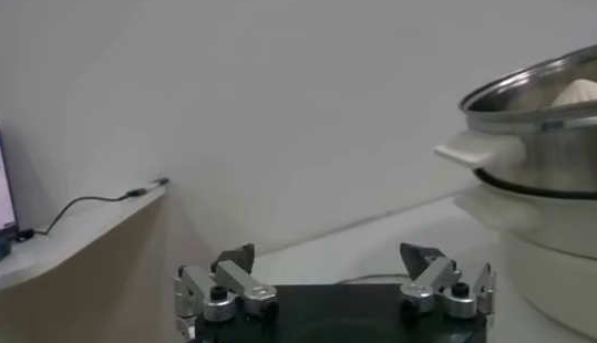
- Guess how far the surface at [247, 212] is from the lens.
A) 42.1 cm
B) 75.7 cm
- B)
- How far does the camera sit from the steamer at [572, 168]?
A) 54.1 cm
B) 25.9 cm
C) 17.9 cm
D) 37.4 cm
- B)
- What distance separates the surface at [536, 185] from the camera?
A) 110.2 cm
B) 56.4 cm
C) 28.9 cm
- C)
